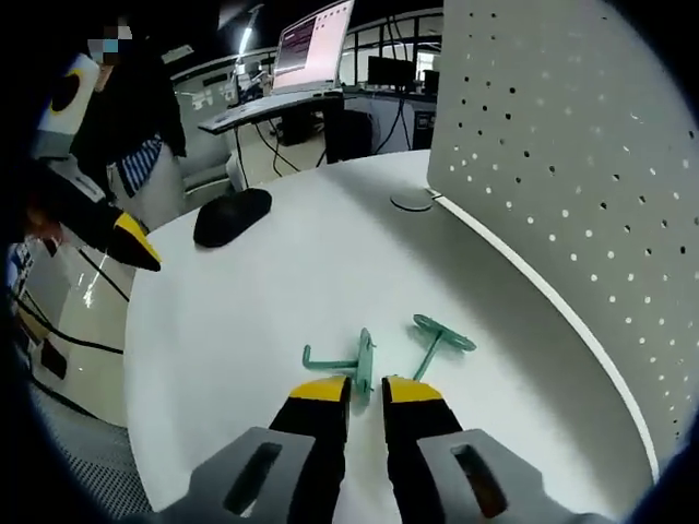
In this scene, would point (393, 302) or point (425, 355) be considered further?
point (393, 302)

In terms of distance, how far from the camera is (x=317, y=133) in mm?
3182

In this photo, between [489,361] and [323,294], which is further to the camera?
[323,294]

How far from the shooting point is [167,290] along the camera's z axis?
16.6 cm

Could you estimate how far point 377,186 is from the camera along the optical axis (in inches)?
11.38

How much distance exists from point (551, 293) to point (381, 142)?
224.3cm

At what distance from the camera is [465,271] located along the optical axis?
186 millimetres

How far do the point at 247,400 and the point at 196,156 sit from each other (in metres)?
1.414

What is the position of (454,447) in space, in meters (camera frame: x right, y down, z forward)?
(0.027, 0.053, 0.049)

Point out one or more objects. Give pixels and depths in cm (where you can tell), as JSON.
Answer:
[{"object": "pegboard", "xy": [568, 165]}, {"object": "black mouse", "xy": [233, 215], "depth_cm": 21.5}]

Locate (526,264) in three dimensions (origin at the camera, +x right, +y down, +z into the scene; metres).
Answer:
(0.163, -0.003, 0.189)

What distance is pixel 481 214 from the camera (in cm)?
21.3

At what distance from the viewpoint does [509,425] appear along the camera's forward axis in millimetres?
97

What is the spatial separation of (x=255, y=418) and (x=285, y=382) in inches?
1.25

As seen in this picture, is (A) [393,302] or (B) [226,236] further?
(B) [226,236]

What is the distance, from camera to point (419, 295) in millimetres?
169

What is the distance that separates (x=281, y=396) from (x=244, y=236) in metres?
0.169

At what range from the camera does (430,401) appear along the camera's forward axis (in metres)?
0.075
